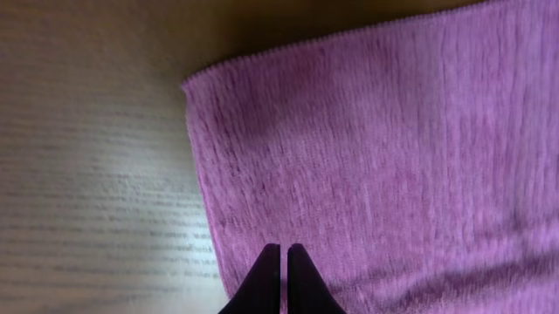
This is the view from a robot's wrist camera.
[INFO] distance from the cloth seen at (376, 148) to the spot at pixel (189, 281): 13.0 cm
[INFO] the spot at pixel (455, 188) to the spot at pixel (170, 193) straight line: 16.3 cm
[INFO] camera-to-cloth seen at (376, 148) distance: 15.4 cm
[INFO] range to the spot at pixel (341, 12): 13.3 cm
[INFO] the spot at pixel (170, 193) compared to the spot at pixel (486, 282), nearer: the spot at pixel (170, 193)
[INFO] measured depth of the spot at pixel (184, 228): 15.2 cm
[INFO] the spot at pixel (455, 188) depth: 16.9 cm
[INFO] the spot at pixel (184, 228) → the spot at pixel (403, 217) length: 12.6 cm
